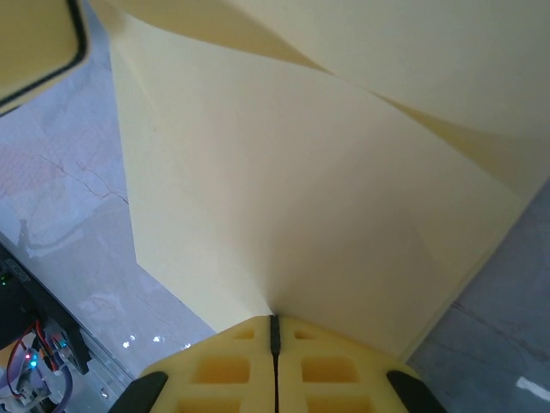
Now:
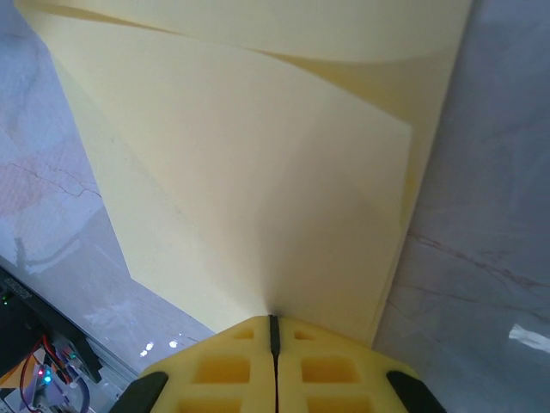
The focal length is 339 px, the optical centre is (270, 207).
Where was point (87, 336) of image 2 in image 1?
[80, 327]
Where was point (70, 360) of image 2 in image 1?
[60, 348]
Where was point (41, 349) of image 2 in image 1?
[32, 334]
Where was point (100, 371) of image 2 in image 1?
[88, 363]
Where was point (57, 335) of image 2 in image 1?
[50, 321]
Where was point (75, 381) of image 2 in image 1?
[60, 369]
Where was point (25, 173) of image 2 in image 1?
[50, 165]
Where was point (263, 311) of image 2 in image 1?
moved
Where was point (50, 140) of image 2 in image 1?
[85, 141]
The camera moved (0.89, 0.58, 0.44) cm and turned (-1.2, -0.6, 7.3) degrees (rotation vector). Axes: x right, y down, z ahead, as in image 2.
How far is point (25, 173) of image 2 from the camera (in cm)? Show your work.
In image 1: (50, 165)
Lens distortion: small
Corrected for the turn = (50, 165) rotated by (1.2, 0.6, -7.3) degrees = (51, 186)
Disparity in x = 51 - 25 = 26 px
Pixels from centre = 51 - 270 = -219 px
Depth = (focal length * move right - pixels from centre * move ahead) / disparity = (339 * 0.89 - (-219) * 0.44) / 26 = (301.71 - (-96.36)) / 26 = 398.07 / 26 = 15.3 cm
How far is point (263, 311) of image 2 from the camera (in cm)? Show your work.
In image 1: it moved, so can't triangulate
Depth by eye ~ 9.2 cm
